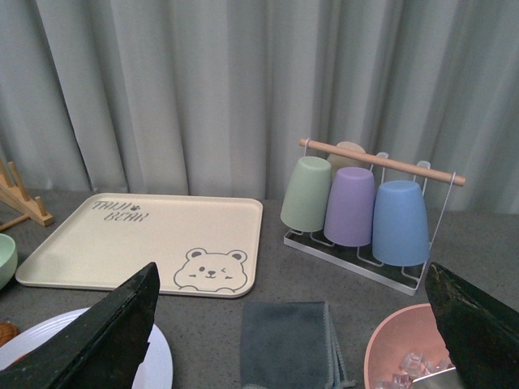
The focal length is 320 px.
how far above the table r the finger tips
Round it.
The tips are 30 cm up.
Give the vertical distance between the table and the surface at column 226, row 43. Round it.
Its height is 32 cm.
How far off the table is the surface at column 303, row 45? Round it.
It's 32 cm up.
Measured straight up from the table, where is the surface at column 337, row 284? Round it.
It's 0 cm up.
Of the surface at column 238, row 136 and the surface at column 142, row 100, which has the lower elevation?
It's the surface at column 238, row 136.
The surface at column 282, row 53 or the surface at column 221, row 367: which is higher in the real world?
The surface at column 282, row 53 is higher.
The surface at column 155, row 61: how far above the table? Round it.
It's 29 cm up.
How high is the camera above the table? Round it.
The camera is at 37 cm.
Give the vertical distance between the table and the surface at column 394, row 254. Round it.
It's 8 cm up.
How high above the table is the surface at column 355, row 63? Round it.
It's 29 cm up.
